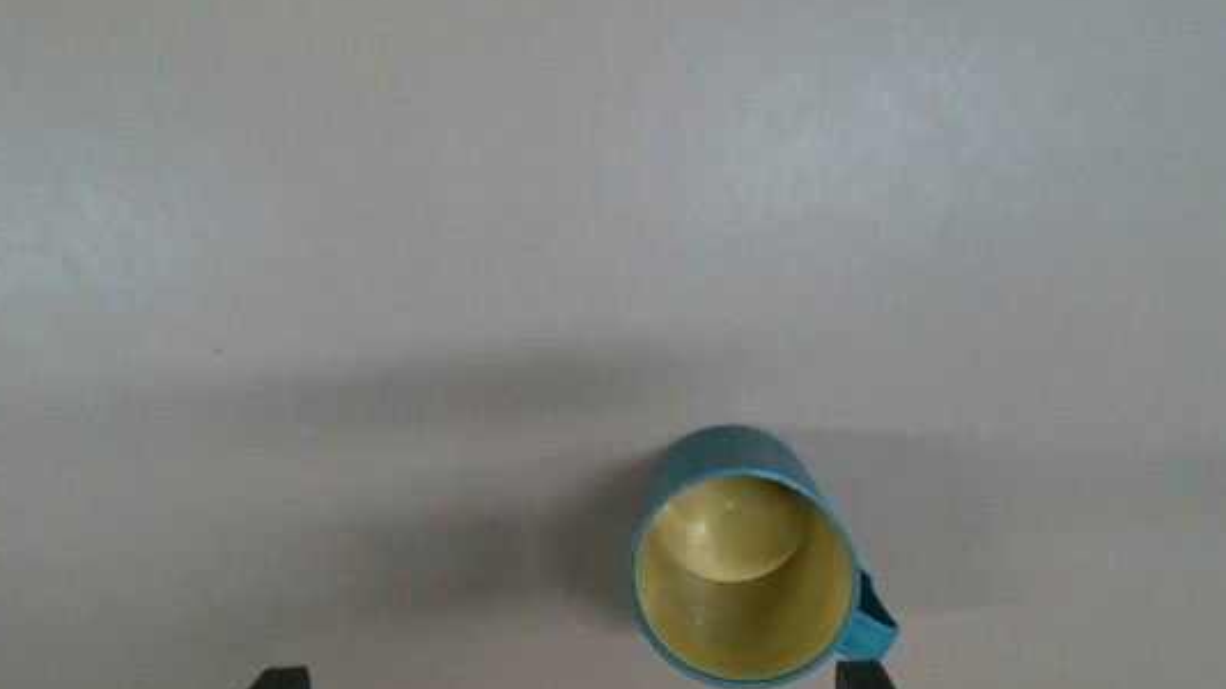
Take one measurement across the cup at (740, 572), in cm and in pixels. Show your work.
Actual size ~ 11.0 cm
Opposite edges: (674, 445), (795, 677)
Size in pixels = sqrt((795 - 674)**2 + (677 - 445)**2) = 262 px
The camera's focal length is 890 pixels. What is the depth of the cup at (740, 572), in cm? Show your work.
Distance from the camera = focal length * actual size / size in pixels = 890 * 11.0 / 262 = 37.4 cm
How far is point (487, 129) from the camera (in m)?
0.393
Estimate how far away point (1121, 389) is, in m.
0.389
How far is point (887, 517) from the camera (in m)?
0.402
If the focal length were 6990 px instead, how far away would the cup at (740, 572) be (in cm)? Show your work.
Distance from the camera = focal length * actual size / size in pixels = 6990 * 11.0 / 262 = 293.5 cm
